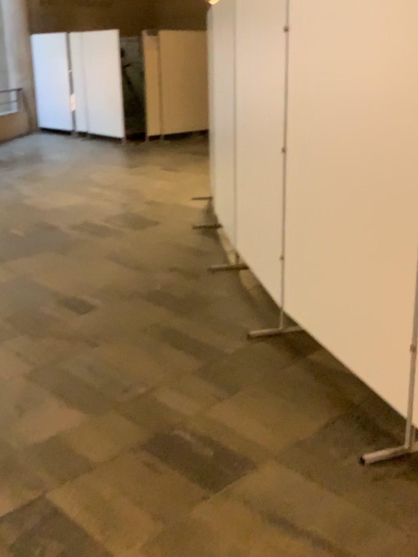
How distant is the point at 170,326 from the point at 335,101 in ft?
5.44

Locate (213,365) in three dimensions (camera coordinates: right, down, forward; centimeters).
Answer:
(2, 44, 334)

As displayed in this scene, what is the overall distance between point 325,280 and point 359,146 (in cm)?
73

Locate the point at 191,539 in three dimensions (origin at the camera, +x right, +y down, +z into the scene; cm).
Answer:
(-6, 85, 218)

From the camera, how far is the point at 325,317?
3.19m

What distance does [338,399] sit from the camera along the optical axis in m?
3.01

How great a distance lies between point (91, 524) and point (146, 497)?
22 cm

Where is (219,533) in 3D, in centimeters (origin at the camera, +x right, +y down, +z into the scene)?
(3, 84, 220)

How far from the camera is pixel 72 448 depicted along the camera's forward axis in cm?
268

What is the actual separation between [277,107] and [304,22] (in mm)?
646

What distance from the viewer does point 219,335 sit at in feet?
12.1

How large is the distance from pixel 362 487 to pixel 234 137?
8.04 ft

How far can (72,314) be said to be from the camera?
13.2 feet

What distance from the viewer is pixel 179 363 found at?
133 inches

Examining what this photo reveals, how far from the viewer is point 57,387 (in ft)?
10.4

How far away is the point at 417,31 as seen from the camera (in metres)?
2.18

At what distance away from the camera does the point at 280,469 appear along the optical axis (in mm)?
2516
